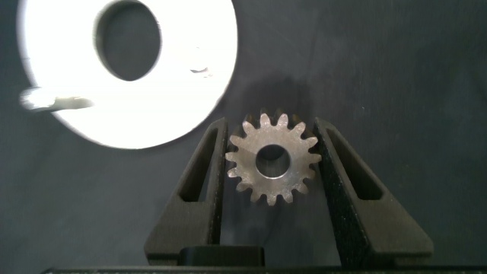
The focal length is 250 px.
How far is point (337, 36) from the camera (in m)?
0.15
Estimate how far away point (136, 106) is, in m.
0.16
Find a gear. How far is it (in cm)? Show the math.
Position in the image: (268, 167)
Opposite edges: (263, 194), (284, 113)
Apparent size = √((284 − 263)² + (194 − 113)²) = 84 px
True size ≈ 3.6 cm
Depth = focal length × true size / apparent size = 250 × 3.6 / 84 = 10.7 cm
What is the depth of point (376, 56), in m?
0.15
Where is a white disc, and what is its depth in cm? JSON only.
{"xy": [149, 109], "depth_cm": 16.2}
